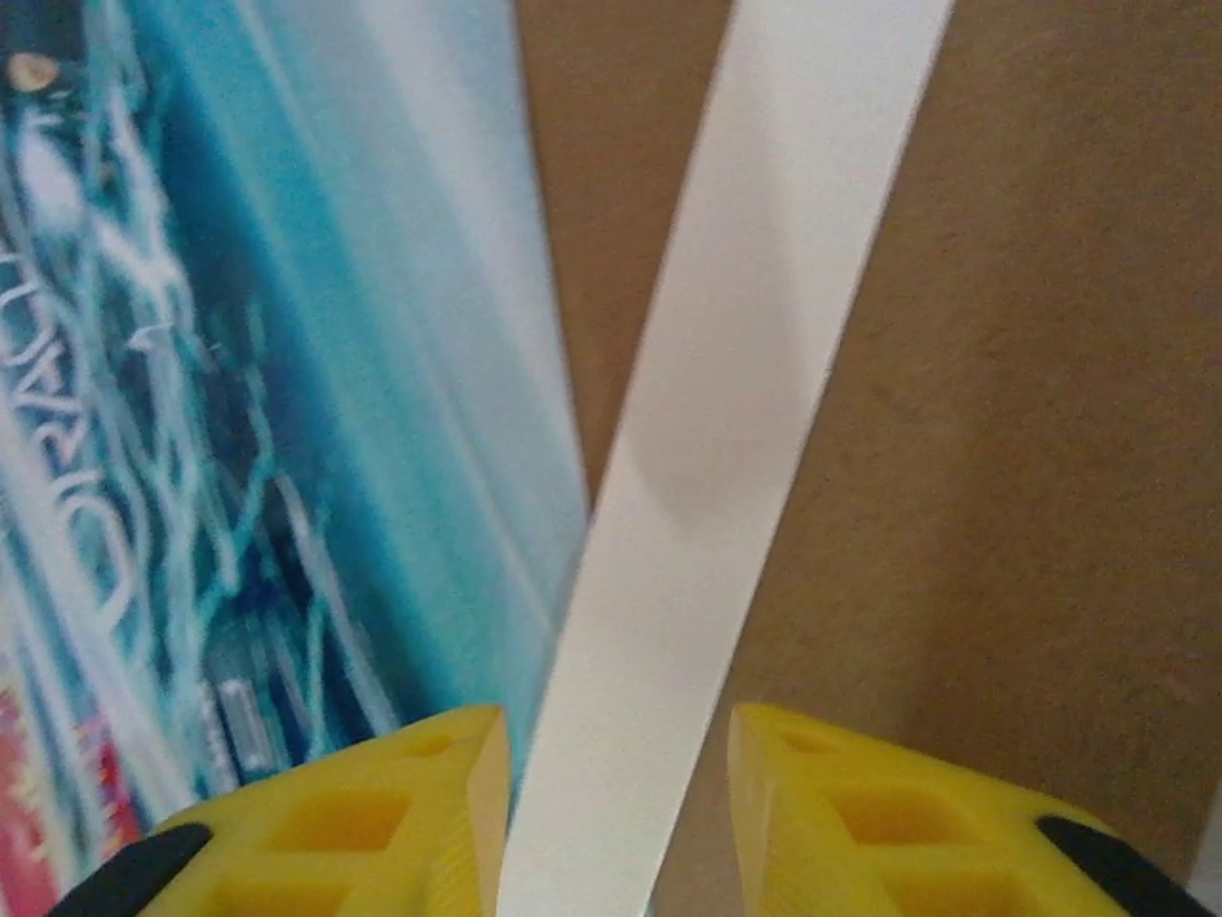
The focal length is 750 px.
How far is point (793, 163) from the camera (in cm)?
9.4
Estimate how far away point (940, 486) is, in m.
0.09
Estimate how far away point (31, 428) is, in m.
0.17
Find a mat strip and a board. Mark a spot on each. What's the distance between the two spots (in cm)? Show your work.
Mat strip: at (762, 287), depth: about 9.7 cm
Board: at (1032, 384), depth: about 8.5 cm
Offset across the image: about 3.1 cm
Depth offset = 9.7 - 8.5 = 1.2 cm
Distance = sqrt(offset across the image^2 + depth offset^2) = sqrt(3.1^2 + 1.2^2) = 3.3 cm
